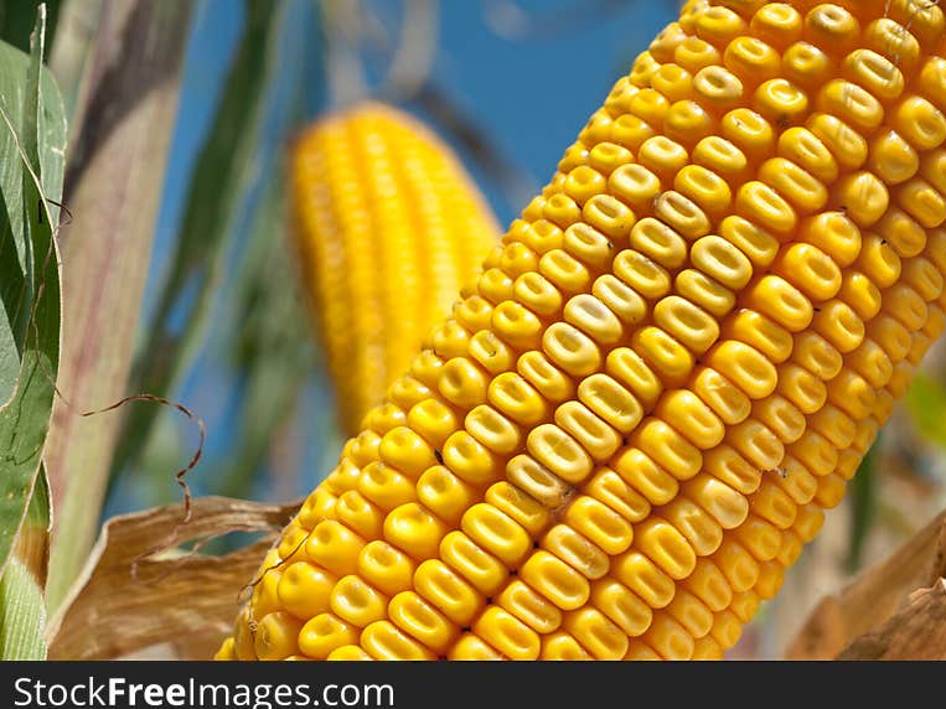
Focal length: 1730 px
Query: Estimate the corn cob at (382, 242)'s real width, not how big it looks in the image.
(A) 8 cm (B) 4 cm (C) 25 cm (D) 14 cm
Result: (B) 4 cm
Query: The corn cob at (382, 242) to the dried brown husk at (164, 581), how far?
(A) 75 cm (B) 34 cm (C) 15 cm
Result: (C) 15 cm
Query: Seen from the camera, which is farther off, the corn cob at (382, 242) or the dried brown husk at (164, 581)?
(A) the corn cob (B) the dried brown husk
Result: (A) the corn cob
